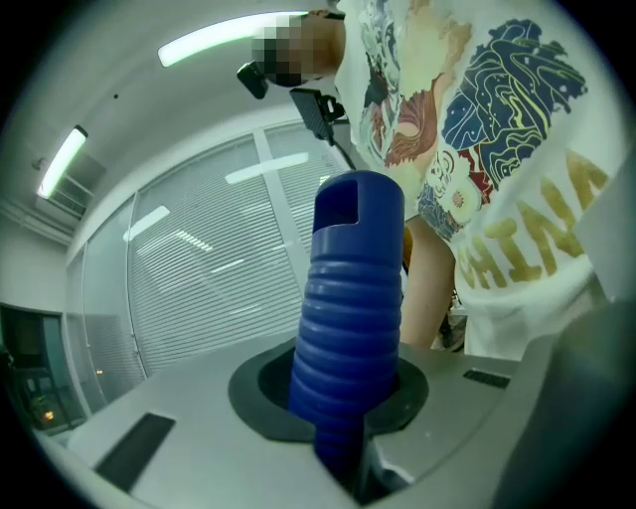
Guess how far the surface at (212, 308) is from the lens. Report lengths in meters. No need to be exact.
0.68 m

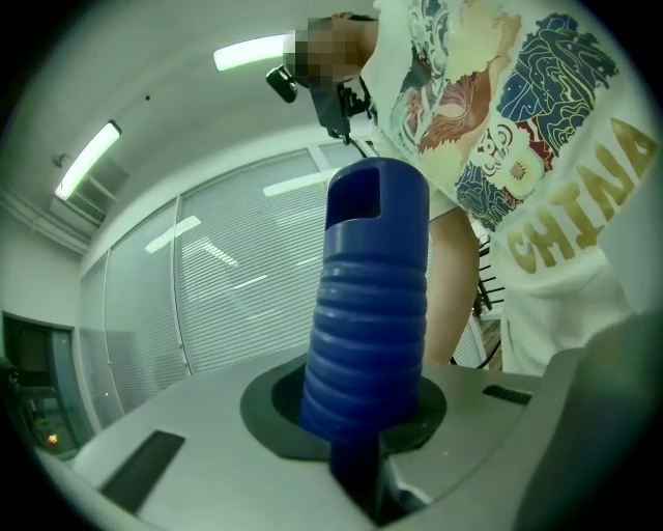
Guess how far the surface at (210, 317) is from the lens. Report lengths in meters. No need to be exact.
0.79 m

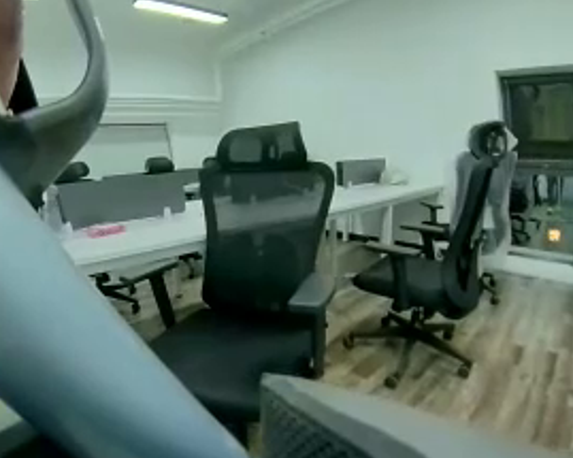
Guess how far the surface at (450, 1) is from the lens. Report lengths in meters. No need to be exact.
2.94 m

